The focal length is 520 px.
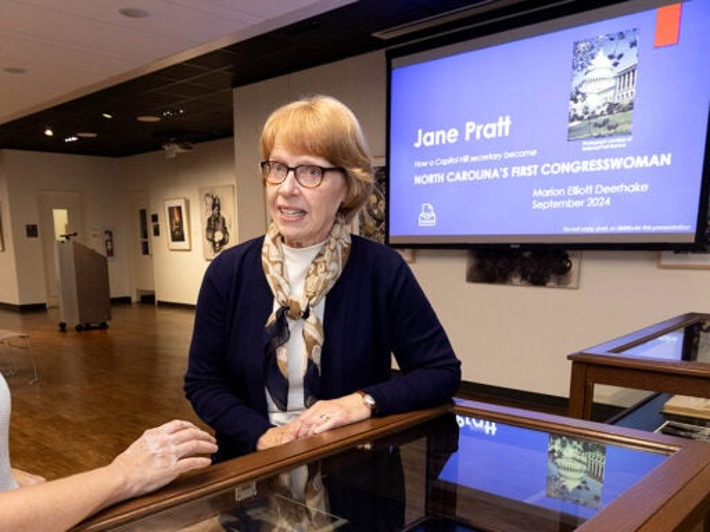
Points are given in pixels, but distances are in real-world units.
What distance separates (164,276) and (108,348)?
3.73 meters

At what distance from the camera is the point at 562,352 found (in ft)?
13.1

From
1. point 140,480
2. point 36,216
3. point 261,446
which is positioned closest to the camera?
point 140,480

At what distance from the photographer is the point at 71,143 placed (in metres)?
8.73

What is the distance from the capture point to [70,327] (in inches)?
301

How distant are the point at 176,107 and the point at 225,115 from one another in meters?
0.79

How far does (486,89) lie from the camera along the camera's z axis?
3890 millimetres

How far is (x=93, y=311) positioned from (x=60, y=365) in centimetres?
215

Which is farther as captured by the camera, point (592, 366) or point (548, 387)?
point (548, 387)

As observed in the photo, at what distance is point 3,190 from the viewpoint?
893 centimetres

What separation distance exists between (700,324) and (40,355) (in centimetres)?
634

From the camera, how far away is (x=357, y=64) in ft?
15.3

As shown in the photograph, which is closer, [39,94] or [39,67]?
[39,67]

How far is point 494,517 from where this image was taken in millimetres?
1041

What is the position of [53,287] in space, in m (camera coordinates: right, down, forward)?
(-6.00, 0.43, 9.74)

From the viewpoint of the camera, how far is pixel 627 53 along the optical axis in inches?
134

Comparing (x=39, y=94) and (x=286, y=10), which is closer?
(x=286, y=10)

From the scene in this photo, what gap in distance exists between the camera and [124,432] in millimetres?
3511

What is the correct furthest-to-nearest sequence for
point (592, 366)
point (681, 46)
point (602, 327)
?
point (602, 327) > point (681, 46) > point (592, 366)

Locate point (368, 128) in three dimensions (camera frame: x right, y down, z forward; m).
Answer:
(0.10, -1.22, 4.65)

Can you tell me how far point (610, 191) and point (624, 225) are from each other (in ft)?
0.75

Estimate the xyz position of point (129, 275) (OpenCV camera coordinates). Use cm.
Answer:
(-482, 19, 1064)

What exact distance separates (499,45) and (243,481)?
3.75 metres
